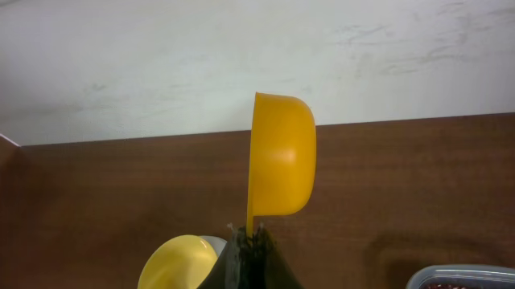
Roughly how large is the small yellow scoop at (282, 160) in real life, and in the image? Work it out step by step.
True span: about 5.0 cm
Endpoints: (279, 214), (286, 96)
Span in the image = sqrt((286 - 279)^2 + (214 - 96)^2) = 118 px
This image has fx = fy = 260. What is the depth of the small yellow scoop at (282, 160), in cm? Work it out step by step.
Depth = focal length * true span / span in the image = 260 * 5.0 / 118 = 11.0 cm
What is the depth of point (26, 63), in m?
0.568
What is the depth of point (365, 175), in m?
0.455
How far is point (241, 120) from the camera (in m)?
0.588
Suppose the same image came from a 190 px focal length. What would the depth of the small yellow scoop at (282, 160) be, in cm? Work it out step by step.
Depth = focal length * true span / span in the image = 190 * 5.0 / 118 = 8.1 cm
